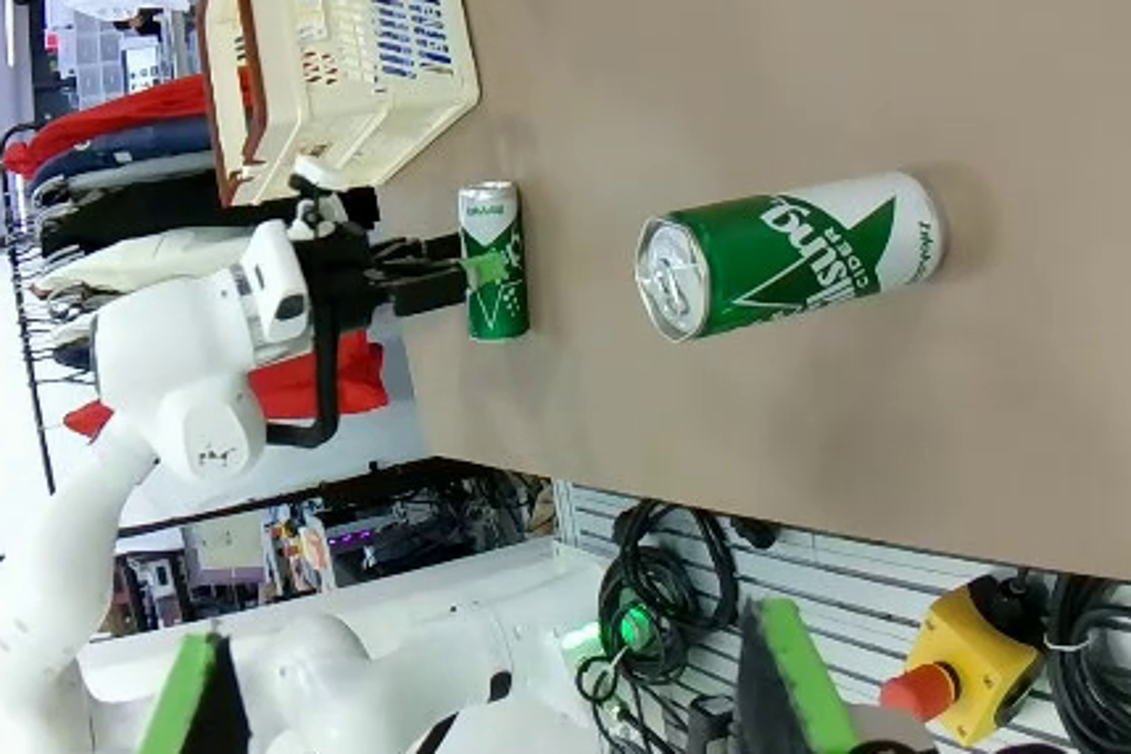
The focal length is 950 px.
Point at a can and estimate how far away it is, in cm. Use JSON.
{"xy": [760, 259], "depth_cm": 35.2}
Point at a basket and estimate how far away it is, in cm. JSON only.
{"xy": [338, 61], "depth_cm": 80.0}
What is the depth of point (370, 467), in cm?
296.1
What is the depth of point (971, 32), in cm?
35.4
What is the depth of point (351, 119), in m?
0.843
